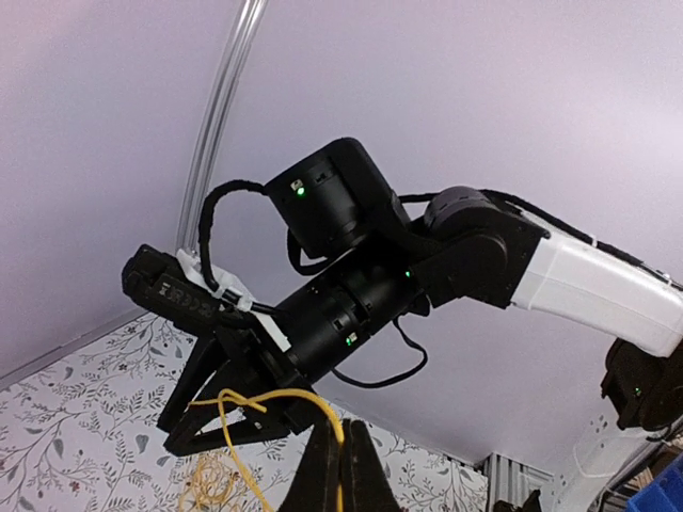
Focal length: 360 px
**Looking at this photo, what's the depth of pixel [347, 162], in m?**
0.219 metres

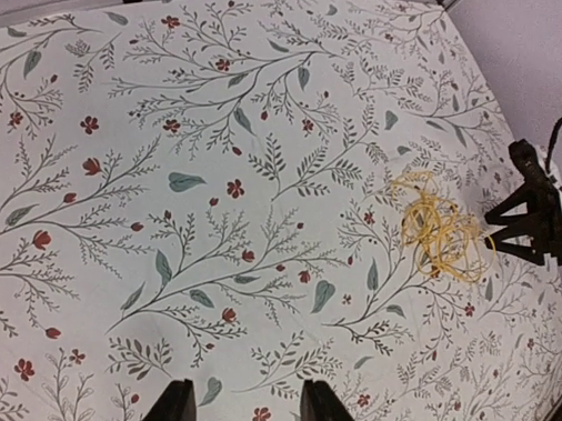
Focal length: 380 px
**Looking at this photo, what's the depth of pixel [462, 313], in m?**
0.407 metres

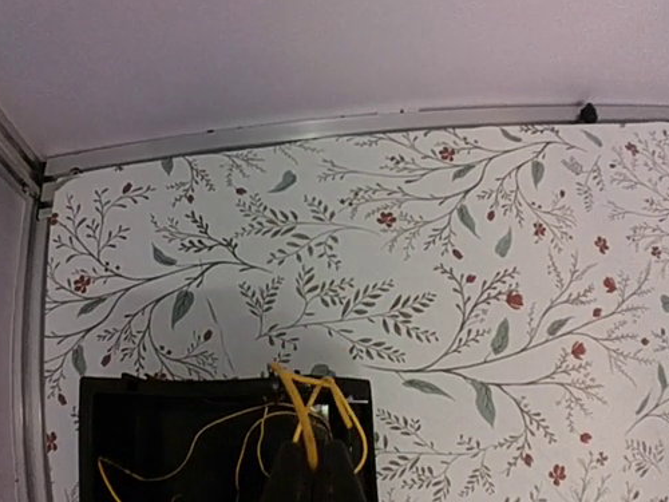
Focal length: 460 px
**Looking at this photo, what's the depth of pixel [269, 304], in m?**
0.345 metres

